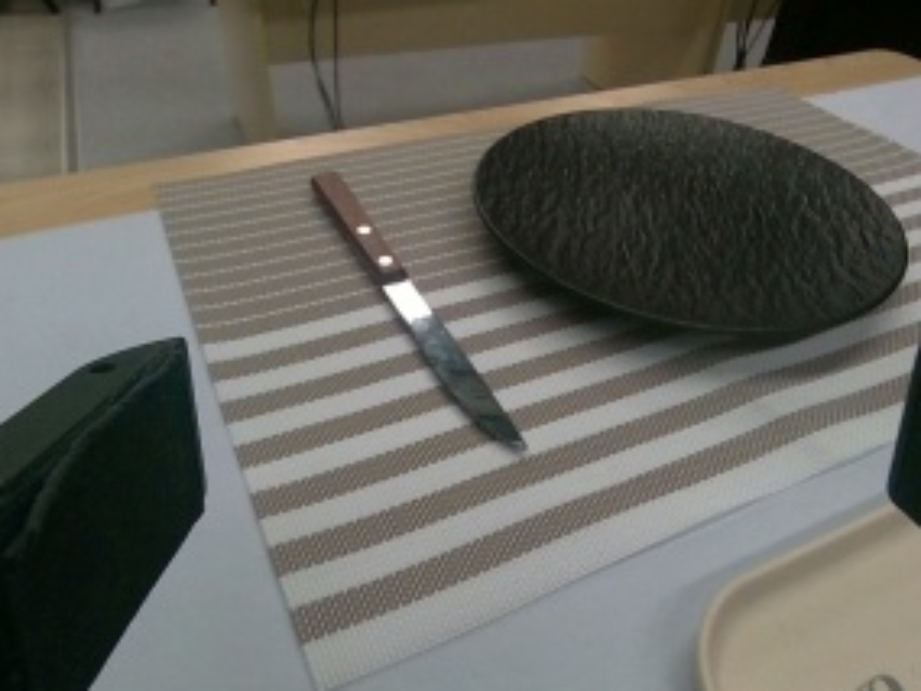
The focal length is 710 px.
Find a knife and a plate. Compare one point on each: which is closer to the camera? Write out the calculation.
Knife: pixel (416, 306), depth ≈ 30.4 cm
Plate: pixel (692, 212), depth ≈ 36.9 cm
Comparison: 30.4 < 36.9
Closer: knife
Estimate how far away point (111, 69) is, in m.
2.15
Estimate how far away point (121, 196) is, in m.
0.41
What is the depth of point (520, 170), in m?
0.37
